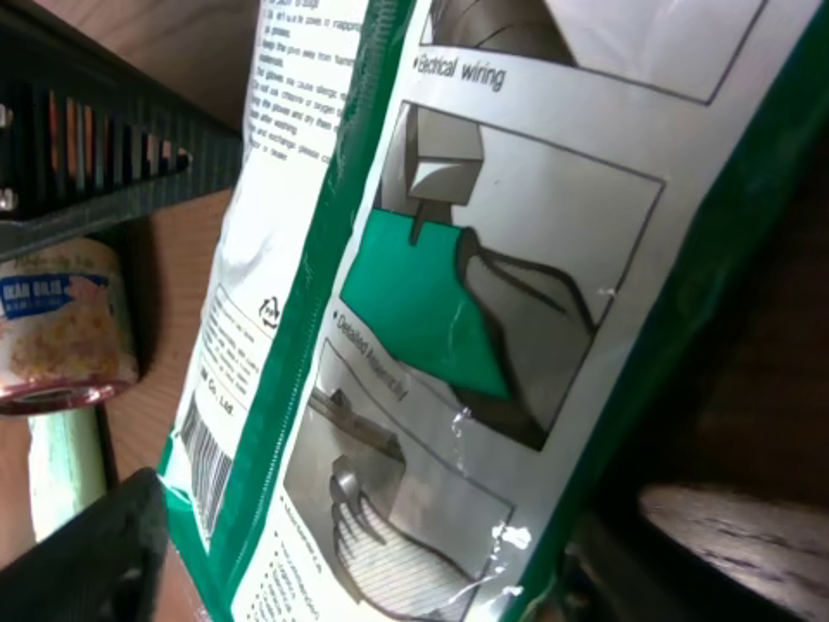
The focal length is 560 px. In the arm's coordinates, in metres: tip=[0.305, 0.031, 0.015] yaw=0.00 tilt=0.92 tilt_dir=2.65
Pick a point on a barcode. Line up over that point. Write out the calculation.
Barcode: pixel (213, 465)
Going straight down, the gripper lands at: (378, 500)
Error right in the picture: about -0.071 m
Error up in the picture: about -0.012 m, after correcting for the viewing angle (in raw pixels, the point is above the landing spot)
Picture right, in the arm's axes = (cos(yaw), sin(yaw)) = (cos(0.00), sin(0.00)) = (1.000, 0.000)
Picture up, in the arm's axes = (-sin(yaw), cos(yaw)) = (0.000, 1.000)
Move = error right * picture right + error up * picture up = -0.071 * (1.000, 0.000) + (-0.012) * (0.000, 1.000) = (-0.071, -0.012) m
New position = tip + move = (0.305, 0.031) + (-0.071, -0.012) = (0.234, 0.019) m
Distance to move = sqrt((-0.071)^2 + (-0.012)^2) = 0.072 m
Already lined up (within 0.02 m)? 0.072 >= 0.02, so no
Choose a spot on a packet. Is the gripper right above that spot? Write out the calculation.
Packet: pixel (486, 249)
Going straight down, the gripper lands at: (378, 500)
Error right in the picture: about 0.022 m
Error up in the picture: about 0.044 m
Picture right, in the arm's axes = (cos(yaw), sin(yaw)) = (cos(0.00), sin(0.00)) = (1.000, 0.000)
Picture up, in the arm's axes = (-sin(yaw), cos(yaw)) = (0.000, 1.000)
Move = error right * picture right + error up * picture up = 0.022 * (1.000, 0.000) + 0.044 * (0.000, 1.000) = (0.022, 0.044) m
New position = tip + move = (0.305, 0.031) + (0.022, 0.044) = (0.327, 0.075) m
Distance to move = sqrt(0.022^2 + 0.044^2) = 0.049 m
Lined up (within 0.02 m)? 0.049 >= 0.02, so no
